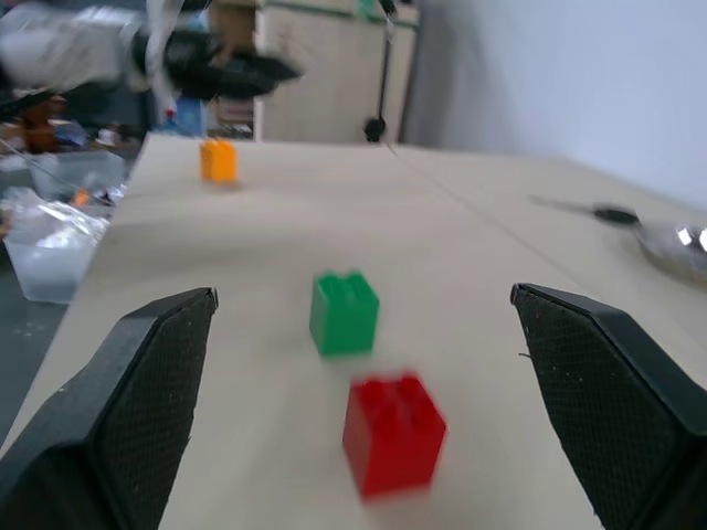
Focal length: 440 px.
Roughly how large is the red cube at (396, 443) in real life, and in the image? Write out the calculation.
Real span: about 4.9 cm
Endpoints: (382, 377), (407, 491)
Span in the image = sqrt((407 - 382)^2 + (491 - 377)^2) = 117 px
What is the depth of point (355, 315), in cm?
24.5
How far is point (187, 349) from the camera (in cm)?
8.4
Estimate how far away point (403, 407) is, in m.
0.17
